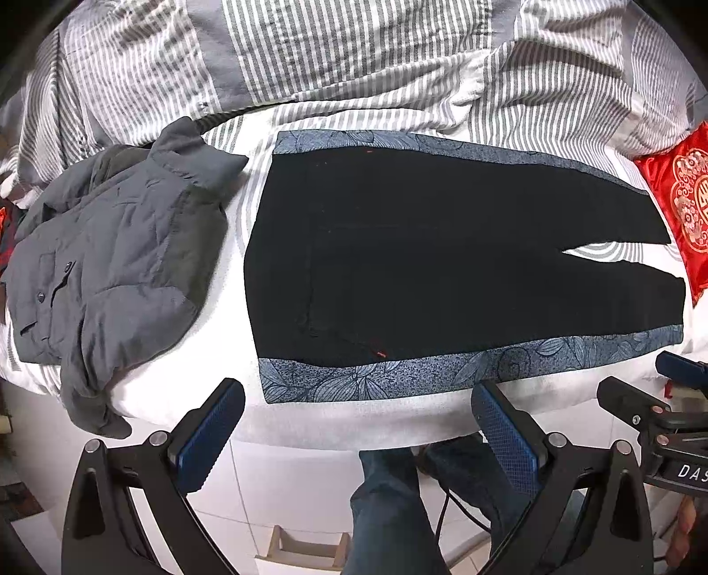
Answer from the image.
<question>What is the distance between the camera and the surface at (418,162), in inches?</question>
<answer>13.3 inches</answer>
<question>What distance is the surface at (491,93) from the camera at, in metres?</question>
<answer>0.335 metres</answer>
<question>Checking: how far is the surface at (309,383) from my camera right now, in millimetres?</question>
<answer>282 millimetres</answer>
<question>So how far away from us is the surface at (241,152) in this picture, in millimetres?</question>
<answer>359 millimetres</answer>
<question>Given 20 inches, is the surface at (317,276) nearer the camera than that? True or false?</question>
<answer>true</answer>
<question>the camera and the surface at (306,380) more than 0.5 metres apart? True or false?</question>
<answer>false</answer>
